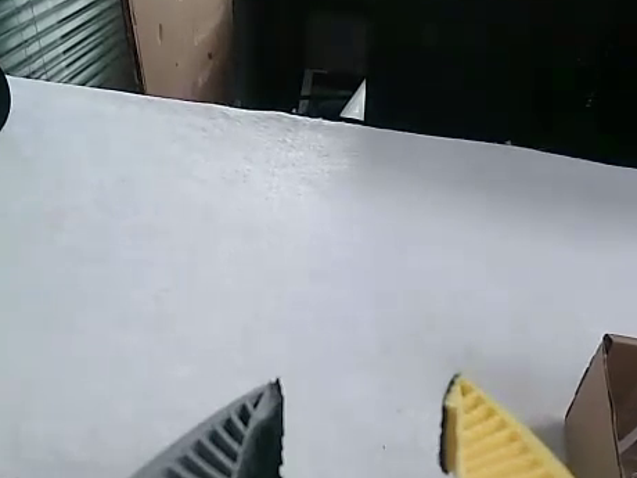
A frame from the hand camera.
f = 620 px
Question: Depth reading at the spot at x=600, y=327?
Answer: 31.6 centimeters

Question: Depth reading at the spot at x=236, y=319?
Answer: 30.9 centimeters

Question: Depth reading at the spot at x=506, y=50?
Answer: 56.1 centimeters

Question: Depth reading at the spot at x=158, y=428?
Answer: 25.6 centimeters

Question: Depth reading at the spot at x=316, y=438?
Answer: 25.5 centimeters

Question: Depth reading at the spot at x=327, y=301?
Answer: 32.3 centimeters

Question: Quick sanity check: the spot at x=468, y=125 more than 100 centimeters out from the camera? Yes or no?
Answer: No

